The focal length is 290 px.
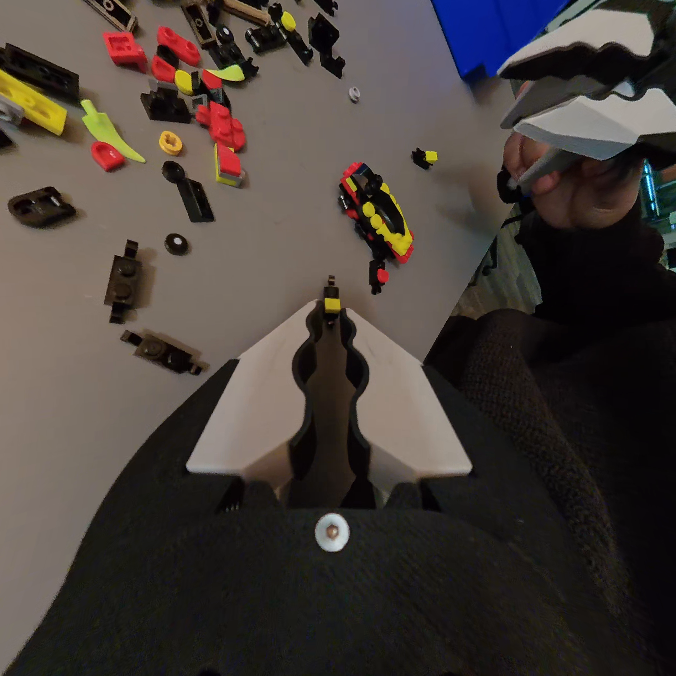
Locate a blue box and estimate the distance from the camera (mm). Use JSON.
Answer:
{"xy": [487, 29], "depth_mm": 289}

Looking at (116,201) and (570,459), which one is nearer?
(116,201)

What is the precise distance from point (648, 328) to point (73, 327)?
0.32 meters

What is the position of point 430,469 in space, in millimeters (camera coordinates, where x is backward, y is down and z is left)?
(-65, 29, -20)

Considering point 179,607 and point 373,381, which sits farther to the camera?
point 373,381

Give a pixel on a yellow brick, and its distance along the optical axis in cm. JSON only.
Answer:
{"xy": [331, 304], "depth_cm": 14.6}

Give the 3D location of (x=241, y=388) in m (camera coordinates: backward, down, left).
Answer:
(-0.085, 0.015, 0.029)

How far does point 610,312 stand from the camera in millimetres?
288

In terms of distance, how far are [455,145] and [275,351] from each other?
1.045 ft

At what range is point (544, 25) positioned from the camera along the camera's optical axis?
267 millimetres

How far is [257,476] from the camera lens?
64mm

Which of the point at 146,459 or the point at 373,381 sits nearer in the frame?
the point at 146,459

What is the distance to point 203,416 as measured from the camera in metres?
0.08

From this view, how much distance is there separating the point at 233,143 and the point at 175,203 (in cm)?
4.2

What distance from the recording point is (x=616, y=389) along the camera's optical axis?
18.3 cm

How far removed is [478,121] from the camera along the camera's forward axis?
34.7 cm

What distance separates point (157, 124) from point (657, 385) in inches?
11.29

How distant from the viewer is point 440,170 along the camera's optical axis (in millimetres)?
268

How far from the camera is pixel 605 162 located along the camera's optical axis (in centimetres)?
19.5
